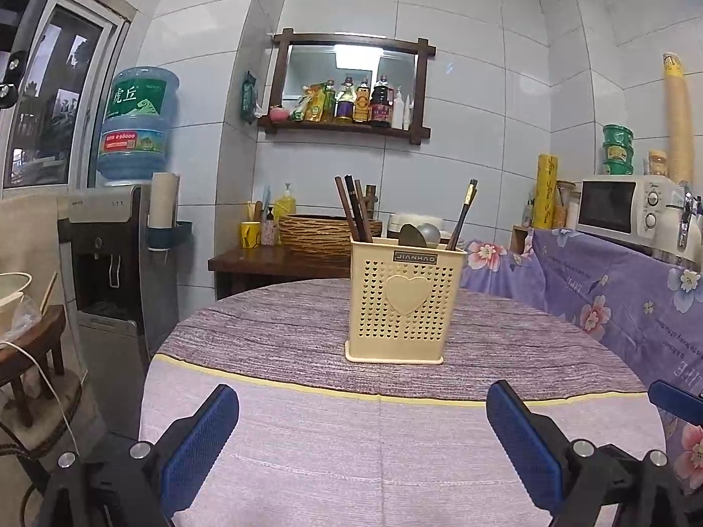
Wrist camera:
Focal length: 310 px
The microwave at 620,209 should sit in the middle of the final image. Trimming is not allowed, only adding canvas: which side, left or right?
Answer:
right
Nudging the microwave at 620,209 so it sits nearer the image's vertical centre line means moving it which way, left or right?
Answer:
left
